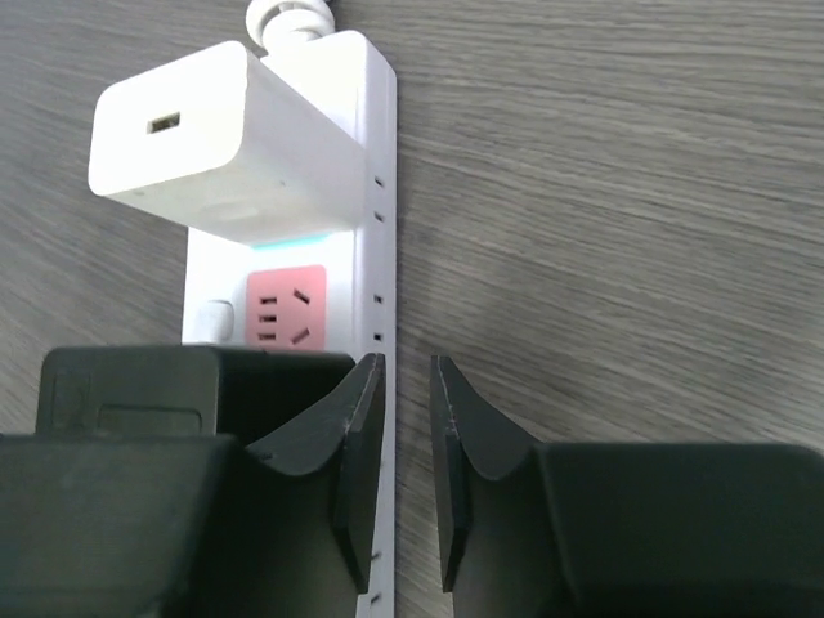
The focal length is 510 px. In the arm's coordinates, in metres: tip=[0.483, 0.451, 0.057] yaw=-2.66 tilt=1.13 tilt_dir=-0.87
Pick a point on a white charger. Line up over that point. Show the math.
White charger: at (219, 142)
Spot straight below the gripper: (442, 376)
Error right in the picture ≈ -0.018 m
Error up in the picture ≈ 0.046 m
Picture right, in the arm's axes = (cos(yaw), sin(yaw)) = (cos(-2.66), sin(-2.66)) = (-0.886, -0.463)
Picture up, in the arm's axes = (-sin(yaw), cos(yaw)) = (0.463, -0.886)
Move = error right * picture right + error up * picture up = -0.018 * (-0.886, -0.463) + 0.046 * (0.463, -0.886) = (0.037, -0.032) m
Target = tip + move = (0.483, 0.451) + (0.037, -0.032) = (0.520, 0.419) m
Length of the move = sqrt(0.037^2 + (-0.032)^2) = 0.049 m
Lined up already (within 0.02 m)? 0.049 >= 0.02, so no
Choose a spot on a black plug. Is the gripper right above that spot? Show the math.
Black plug: at (129, 386)
Spot straight below the gripper: (442, 376)
Error right in the picture ≈ -0.042 m
Error up in the picture ≈ -0.007 m
Picture right, in the arm's axes = (cos(yaw), sin(yaw)) = (cos(-2.66), sin(-2.66)) = (-0.886, -0.463)
Picture up, in the arm's axes = (-sin(yaw), cos(yaw)) = (0.463, -0.886)
Move = error right * picture right + error up * picture up = -0.042 * (-0.886, -0.463) + (-0.007) * (0.463, -0.886) = (0.034, 0.026) m
Target = tip + move = (0.483, 0.451) + (0.034, 0.026) = (0.517, 0.477) m
Length of the move = sqrt(0.034^2 + 0.026^2) = 0.043 m
Lined up (within 0.02 m)? 0.043 >= 0.02, so no
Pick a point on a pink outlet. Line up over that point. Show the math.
Pink outlet: at (286, 309)
Spot straight below the gripper: (442, 376)
Error right in the picture ≈ -0.039 m
Error up in the picture ≈ 0.019 m
Picture right, in the arm's axes = (cos(yaw), sin(yaw)) = (cos(-2.66), sin(-2.66)) = (-0.886, -0.463)
Picture up, in the arm's axes = (-sin(yaw), cos(yaw)) = (0.463, -0.886)
Move = error right * picture right + error up * picture up = -0.039 * (-0.886, -0.463) + 0.019 * (0.463, -0.886) = (0.043, 0.001) m
Target = tip + move = (0.483, 0.451) + (0.043, 0.001) = (0.526, 0.452) m
Length of the move = sqrt(0.043^2 + 0.001^2) = 0.043 m
Lined up already (within 0.02 m)? 0.043 >= 0.02, so no
